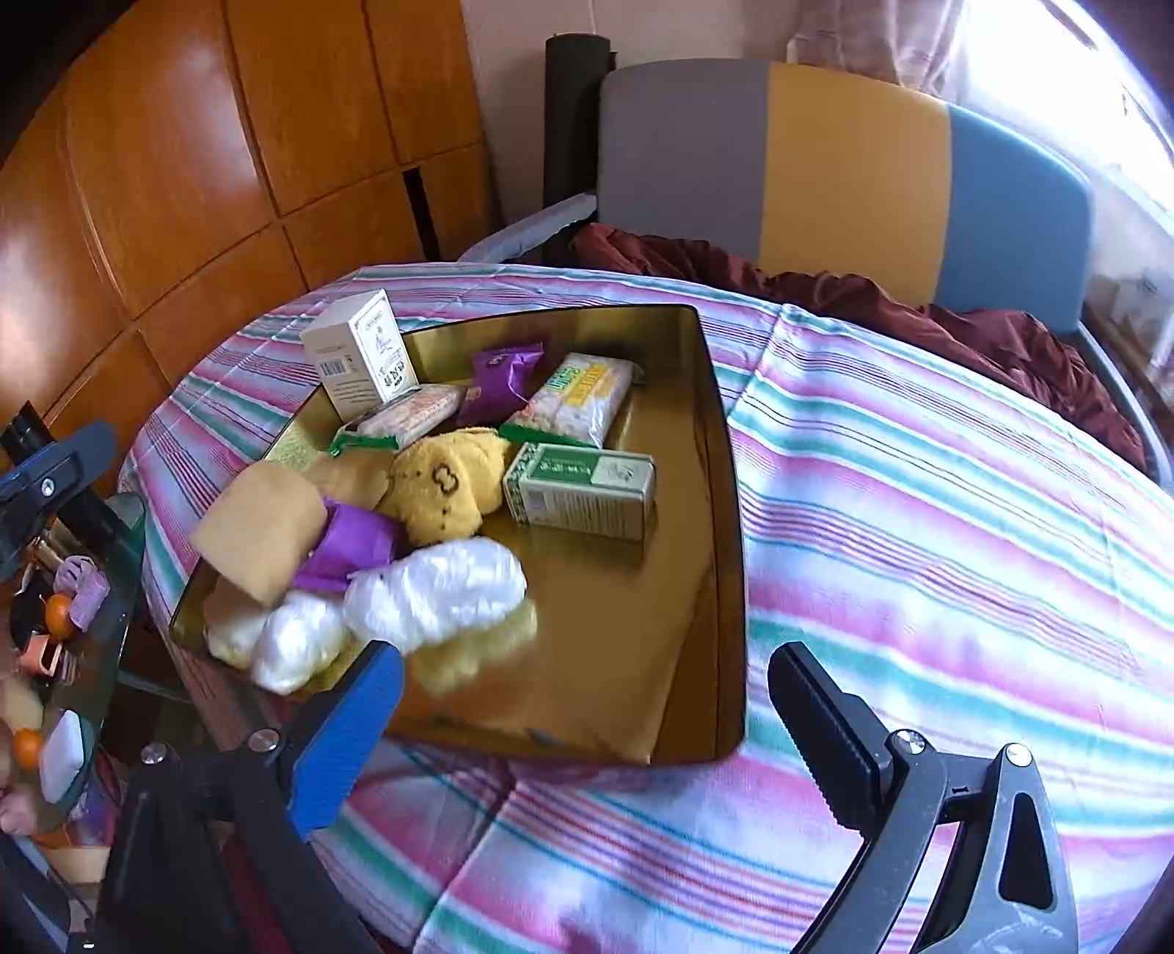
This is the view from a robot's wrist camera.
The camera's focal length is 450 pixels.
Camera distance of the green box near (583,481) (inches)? It's about 8.3 in away.
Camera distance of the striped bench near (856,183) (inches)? It's about 21.9 in away.
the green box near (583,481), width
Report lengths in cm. Close to 4.3 cm.
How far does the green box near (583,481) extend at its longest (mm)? around 72 mm
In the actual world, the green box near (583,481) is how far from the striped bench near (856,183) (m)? About 0.861 m, straight-line.
